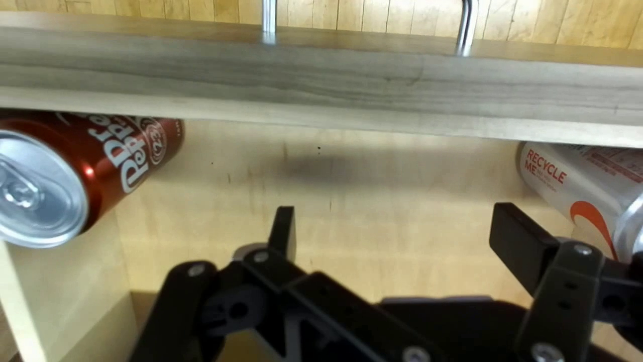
Prompt: how far away is the surface at (451, 227) from the surface at (484, 267)
Response: ~4.6 cm.

Prompt: From this vantage point, how far off is the surface at (484, 267)?
Response: ~28.2 cm.

Prompt: Depth to the surface at (36, 141), please.
Response: ~14.5 cm.

Prompt: Can you tell how far the surface at (527, 228) is from the camera?
Response: ~13.4 cm.

